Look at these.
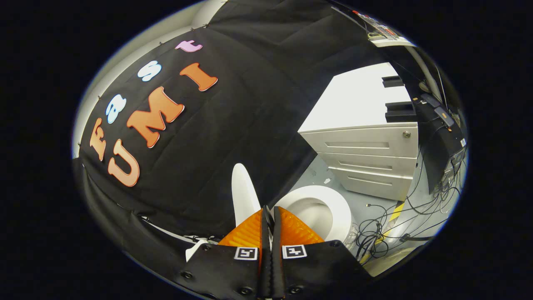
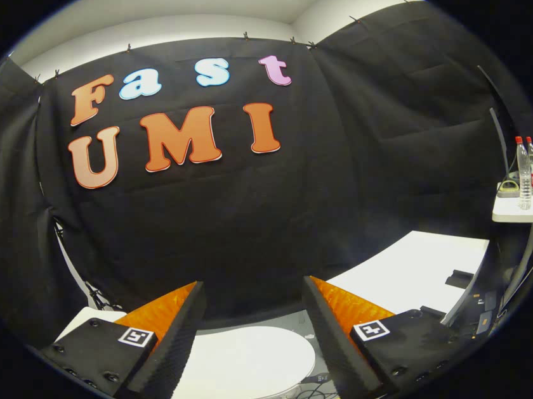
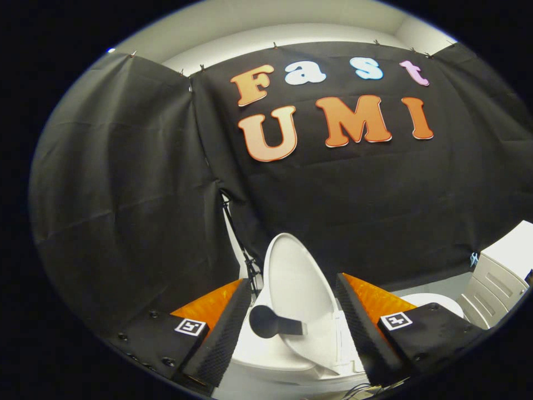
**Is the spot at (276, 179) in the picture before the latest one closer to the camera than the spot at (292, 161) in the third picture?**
No

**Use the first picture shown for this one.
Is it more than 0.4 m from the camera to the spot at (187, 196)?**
Yes

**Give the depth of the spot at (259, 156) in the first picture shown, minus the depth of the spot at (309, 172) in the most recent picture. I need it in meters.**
0.157 m

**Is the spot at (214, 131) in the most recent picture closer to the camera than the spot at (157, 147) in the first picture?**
No

